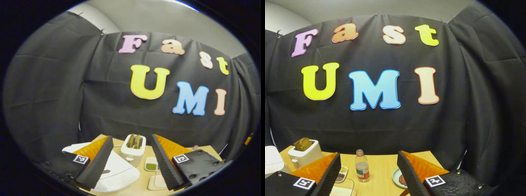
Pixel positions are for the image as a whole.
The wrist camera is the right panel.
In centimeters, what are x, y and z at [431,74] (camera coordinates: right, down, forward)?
(29.0, -20.3, 86.3)

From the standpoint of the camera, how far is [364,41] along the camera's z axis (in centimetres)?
80.1

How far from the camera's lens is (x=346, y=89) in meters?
0.758

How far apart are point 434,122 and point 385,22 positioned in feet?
3.539

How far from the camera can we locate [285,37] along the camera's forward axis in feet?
1.812

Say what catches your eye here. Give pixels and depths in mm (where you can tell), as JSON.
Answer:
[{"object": "bottle", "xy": [362, 166], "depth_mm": 400}, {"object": "toaster", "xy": [304, 154], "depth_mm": 361}, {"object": "flat white tray", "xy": [341, 193]}, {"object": "plate", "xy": [399, 178], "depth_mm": 446}]

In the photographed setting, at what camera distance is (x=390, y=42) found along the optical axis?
847 mm

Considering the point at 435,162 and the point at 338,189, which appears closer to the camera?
the point at 338,189

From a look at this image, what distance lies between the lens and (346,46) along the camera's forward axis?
2.526ft

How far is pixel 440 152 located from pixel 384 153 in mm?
473

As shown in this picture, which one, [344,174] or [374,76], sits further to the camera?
[374,76]

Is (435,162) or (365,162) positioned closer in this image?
(365,162)

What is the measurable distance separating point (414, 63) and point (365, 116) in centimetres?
57.8

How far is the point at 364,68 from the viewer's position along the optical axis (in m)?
0.789

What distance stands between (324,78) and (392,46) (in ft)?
1.985

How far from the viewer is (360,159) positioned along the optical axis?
407 mm

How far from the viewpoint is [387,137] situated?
792 mm

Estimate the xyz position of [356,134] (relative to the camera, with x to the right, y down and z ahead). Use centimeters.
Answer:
(-27.2, 30.4, 75.8)
